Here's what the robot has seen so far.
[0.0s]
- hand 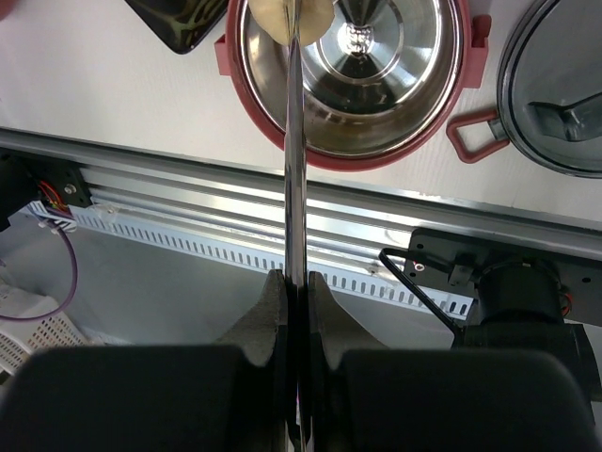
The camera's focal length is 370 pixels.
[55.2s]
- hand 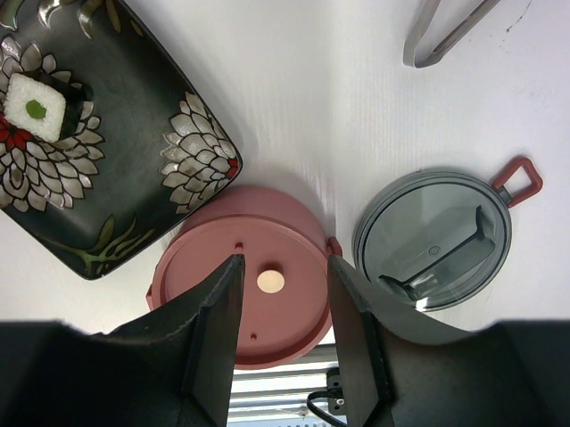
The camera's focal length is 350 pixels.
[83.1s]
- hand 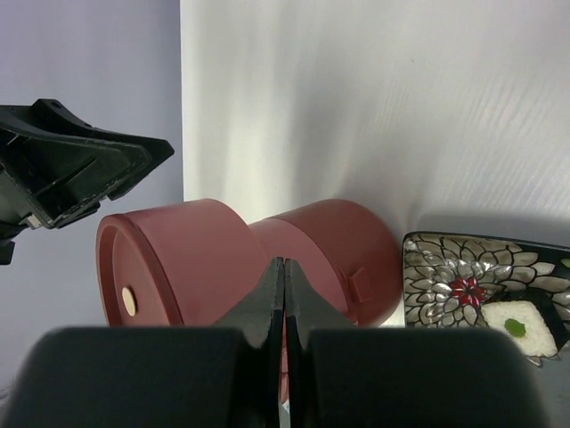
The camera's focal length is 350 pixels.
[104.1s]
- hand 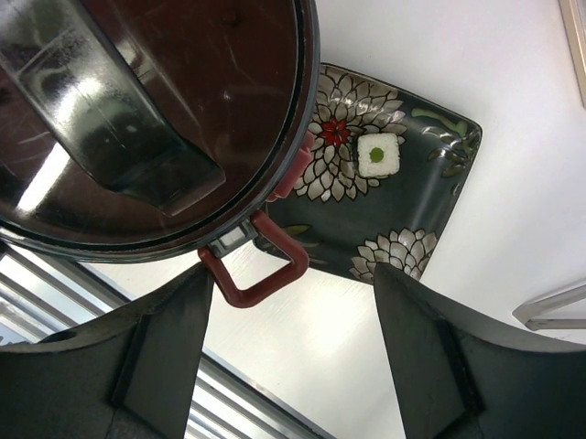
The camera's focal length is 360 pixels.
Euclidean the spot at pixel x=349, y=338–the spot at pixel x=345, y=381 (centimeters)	6.2
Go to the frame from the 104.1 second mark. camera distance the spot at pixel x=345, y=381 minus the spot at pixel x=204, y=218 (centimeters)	31.9
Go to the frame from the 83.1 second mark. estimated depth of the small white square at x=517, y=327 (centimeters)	24.5
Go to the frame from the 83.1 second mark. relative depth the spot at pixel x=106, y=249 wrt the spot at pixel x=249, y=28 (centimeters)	-16.4
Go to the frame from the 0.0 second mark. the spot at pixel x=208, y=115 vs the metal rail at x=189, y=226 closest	spot at pixel x=208, y=115
